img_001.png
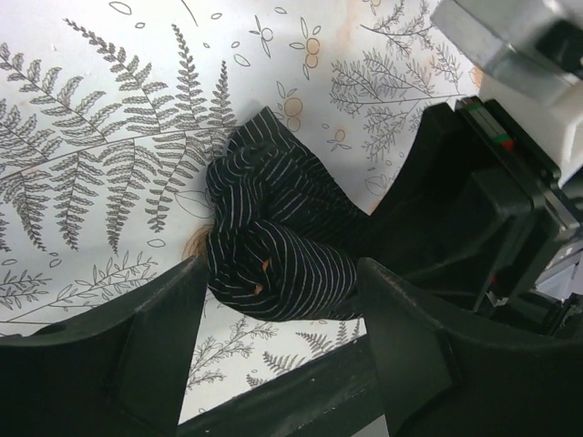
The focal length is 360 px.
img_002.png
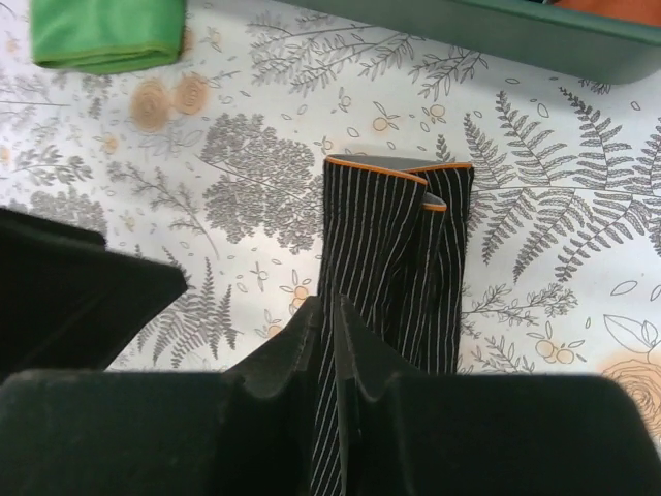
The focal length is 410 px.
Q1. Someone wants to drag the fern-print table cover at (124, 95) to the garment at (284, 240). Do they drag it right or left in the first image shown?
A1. right

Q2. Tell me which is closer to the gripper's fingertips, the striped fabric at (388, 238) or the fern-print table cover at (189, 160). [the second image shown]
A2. striped fabric

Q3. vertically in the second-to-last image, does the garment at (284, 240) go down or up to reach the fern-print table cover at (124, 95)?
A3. up

